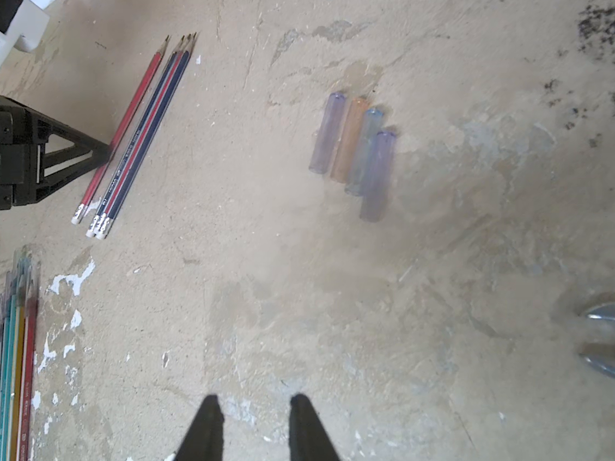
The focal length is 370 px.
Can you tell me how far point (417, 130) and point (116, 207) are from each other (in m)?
0.243

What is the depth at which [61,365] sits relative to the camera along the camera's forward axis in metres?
0.289

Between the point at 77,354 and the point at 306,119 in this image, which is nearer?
the point at 306,119

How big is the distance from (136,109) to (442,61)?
10.12 inches

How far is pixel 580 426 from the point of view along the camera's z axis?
160 millimetres

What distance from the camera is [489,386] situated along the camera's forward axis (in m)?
0.173

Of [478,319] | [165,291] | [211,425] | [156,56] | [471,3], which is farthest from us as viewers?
[156,56]

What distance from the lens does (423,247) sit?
19.4 cm

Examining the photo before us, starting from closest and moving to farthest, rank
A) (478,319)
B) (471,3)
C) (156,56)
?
(478,319) < (471,3) < (156,56)

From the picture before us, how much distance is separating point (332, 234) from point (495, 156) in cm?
8.7

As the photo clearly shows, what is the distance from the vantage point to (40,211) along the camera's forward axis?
0.354 metres

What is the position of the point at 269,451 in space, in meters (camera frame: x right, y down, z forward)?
(-0.022, 0.111, 0.204)

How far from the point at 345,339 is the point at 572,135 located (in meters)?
0.136

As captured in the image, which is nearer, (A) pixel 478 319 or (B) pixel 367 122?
(A) pixel 478 319

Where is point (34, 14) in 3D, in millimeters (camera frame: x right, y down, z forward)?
(-197, -145, 230)

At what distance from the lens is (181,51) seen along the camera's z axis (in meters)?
0.299

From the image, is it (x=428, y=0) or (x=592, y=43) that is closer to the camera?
(x=592, y=43)

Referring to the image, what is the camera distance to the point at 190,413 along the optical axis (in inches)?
8.99

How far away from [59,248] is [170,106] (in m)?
0.170

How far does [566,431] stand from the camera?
0.161m

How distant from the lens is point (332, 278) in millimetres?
210

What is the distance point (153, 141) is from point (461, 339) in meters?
0.261

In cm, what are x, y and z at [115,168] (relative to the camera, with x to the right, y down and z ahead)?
(-17.8, -5.4, 31.4)
